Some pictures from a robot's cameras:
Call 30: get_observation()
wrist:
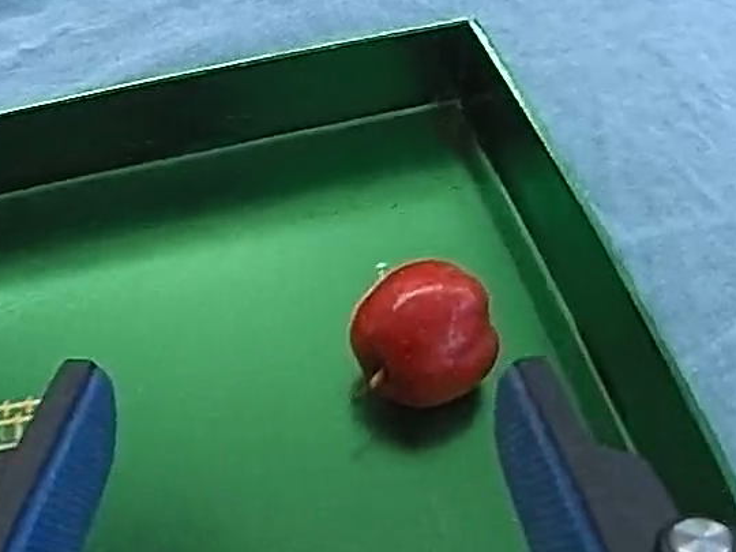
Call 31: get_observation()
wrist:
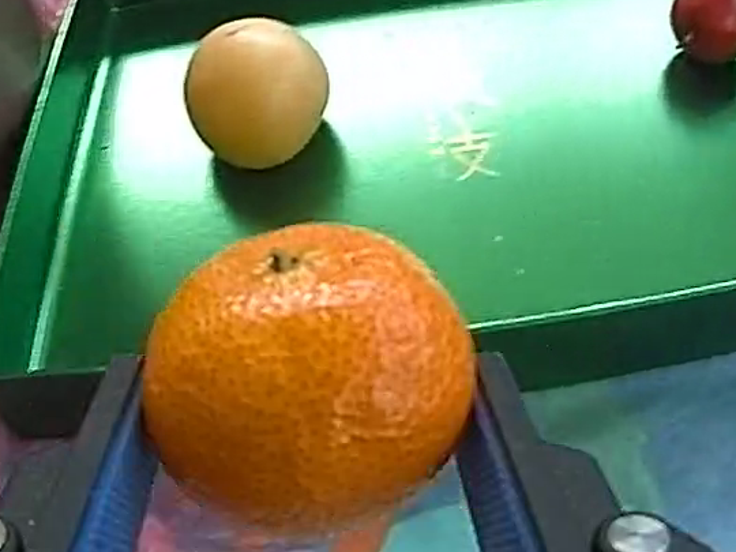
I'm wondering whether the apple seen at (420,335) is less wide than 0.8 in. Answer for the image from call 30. no
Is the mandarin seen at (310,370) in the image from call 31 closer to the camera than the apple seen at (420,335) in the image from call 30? yes
